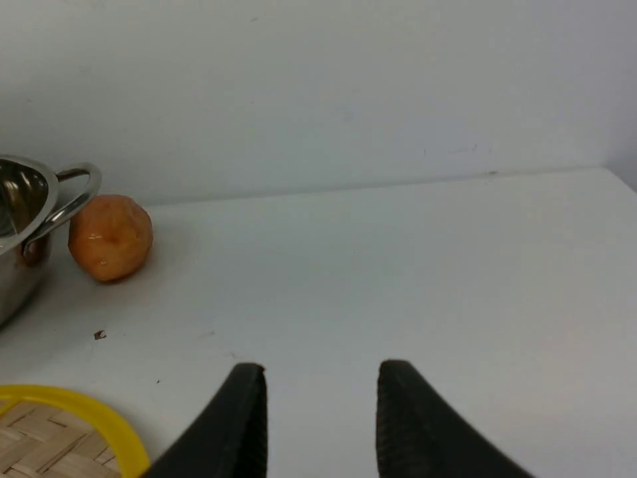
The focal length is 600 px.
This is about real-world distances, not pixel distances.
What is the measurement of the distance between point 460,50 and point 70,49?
330 mm

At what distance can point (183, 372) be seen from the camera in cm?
35.3

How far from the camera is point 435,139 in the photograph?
1.818 ft

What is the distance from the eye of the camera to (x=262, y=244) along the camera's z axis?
48.8cm

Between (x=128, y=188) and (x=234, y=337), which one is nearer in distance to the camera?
(x=234, y=337)

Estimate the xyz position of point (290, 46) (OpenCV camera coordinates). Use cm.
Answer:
(-2.4, -16.2, 50.8)

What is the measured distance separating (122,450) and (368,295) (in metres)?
0.194

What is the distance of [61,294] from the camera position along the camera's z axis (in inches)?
17.35

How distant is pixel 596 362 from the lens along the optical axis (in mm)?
341

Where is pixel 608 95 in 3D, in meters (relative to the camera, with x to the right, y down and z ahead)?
(0.249, -0.124, 0.534)

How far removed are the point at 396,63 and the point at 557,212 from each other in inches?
7.11

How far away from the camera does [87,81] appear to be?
1.715 feet

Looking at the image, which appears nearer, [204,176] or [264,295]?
[264,295]

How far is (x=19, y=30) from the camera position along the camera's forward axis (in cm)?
49.8

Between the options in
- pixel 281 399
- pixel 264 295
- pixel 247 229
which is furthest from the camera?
pixel 247 229

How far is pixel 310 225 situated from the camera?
0.512 metres

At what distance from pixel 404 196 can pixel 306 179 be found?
9.5cm

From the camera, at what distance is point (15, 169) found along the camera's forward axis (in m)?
0.499

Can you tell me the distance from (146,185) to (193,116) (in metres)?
0.088

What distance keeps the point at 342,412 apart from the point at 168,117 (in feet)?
1.101

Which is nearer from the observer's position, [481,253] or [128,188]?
[481,253]

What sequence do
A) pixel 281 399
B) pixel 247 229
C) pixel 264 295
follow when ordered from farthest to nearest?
pixel 247 229, pixel 264 295, pixel 281 399

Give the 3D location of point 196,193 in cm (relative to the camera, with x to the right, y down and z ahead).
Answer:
(-11.9, -4.4, 58.1)
